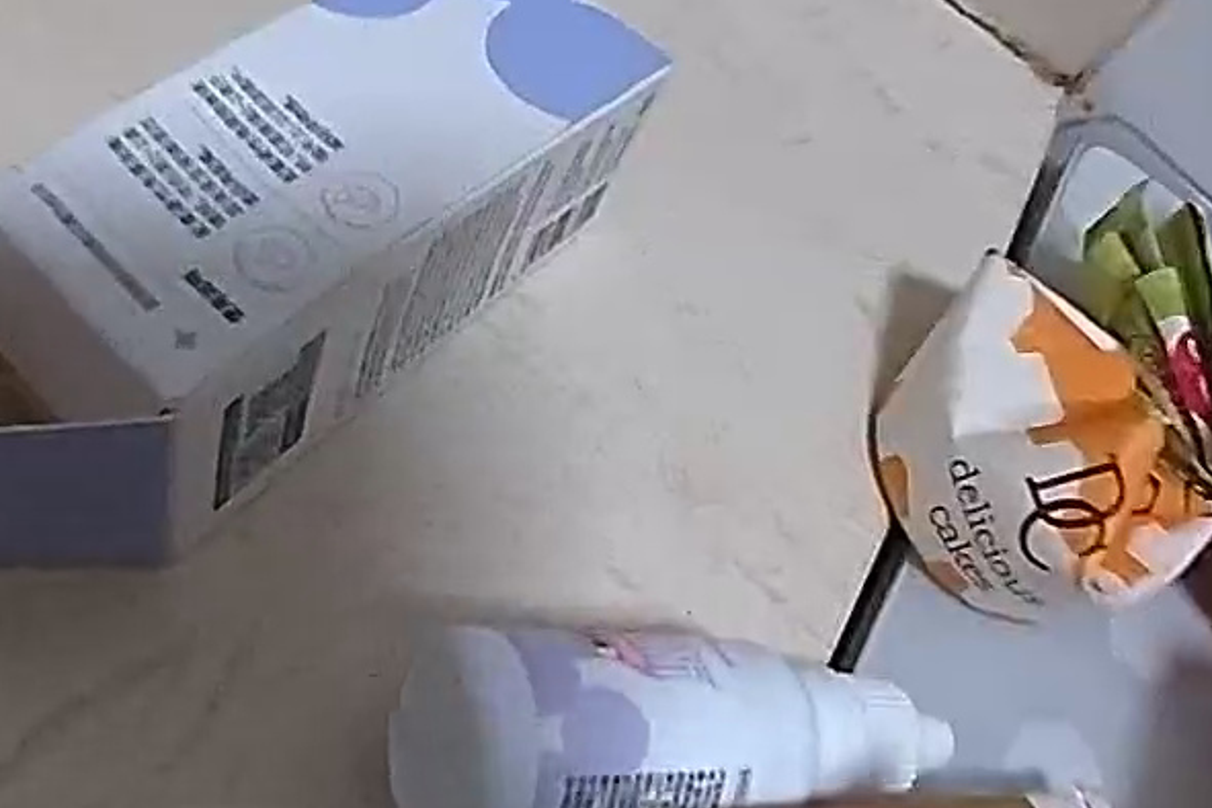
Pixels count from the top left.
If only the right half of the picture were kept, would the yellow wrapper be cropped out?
no
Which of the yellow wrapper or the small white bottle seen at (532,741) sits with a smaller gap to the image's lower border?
the small white bottle
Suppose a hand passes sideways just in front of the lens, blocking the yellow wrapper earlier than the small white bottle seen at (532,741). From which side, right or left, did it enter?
right
